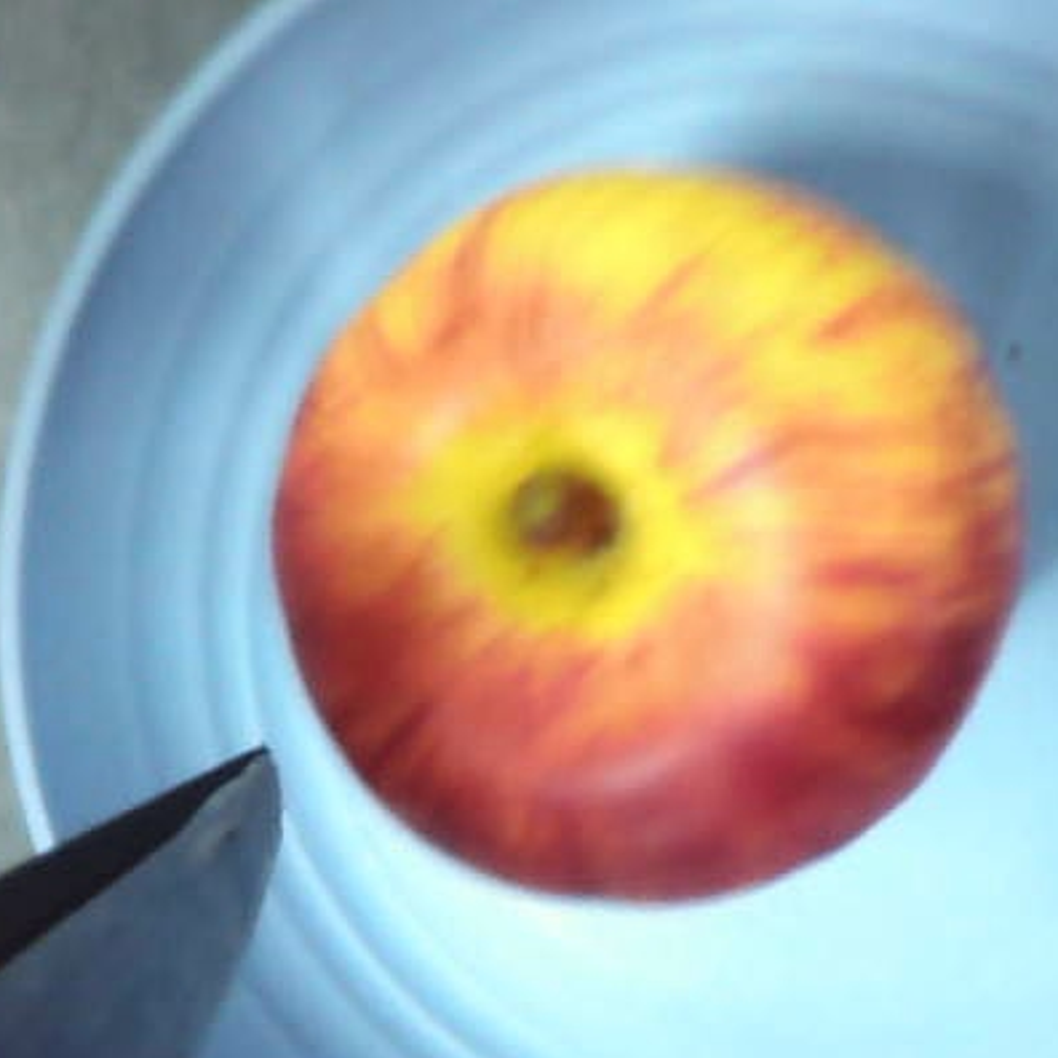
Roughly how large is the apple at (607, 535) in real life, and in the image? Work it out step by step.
Physical size ~ 6.5 cm
Edges: (273, 535), (1019, 535)
Size in the image = 1019 - 273 = 746 px
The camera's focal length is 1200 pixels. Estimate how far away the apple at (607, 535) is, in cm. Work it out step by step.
Depth = focal length * physical size / size in the image = 1200 * 6.5 / 746 = 10.5 cm
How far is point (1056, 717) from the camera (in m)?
0.16
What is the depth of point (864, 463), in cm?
9.4
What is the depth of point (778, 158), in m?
0.15
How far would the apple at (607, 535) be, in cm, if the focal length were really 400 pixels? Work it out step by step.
Depth = focal length * physical size / size in the image = 400 * 6.5 / 746 = 3.5 cm
